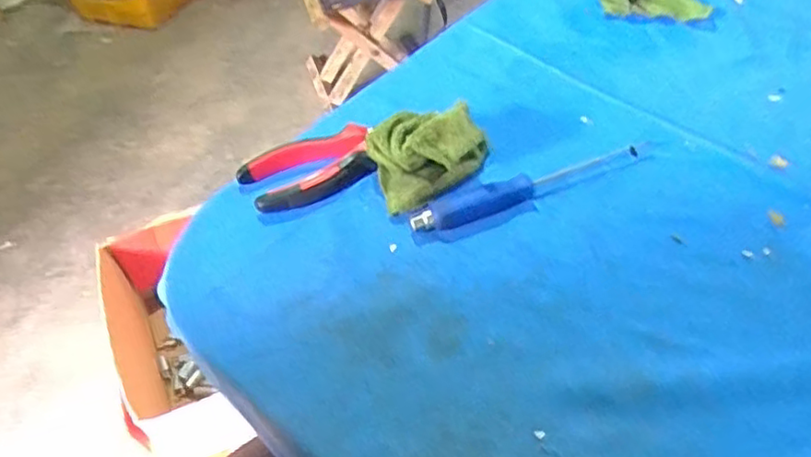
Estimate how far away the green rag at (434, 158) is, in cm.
48.2
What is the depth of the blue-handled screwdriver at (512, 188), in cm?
47.2
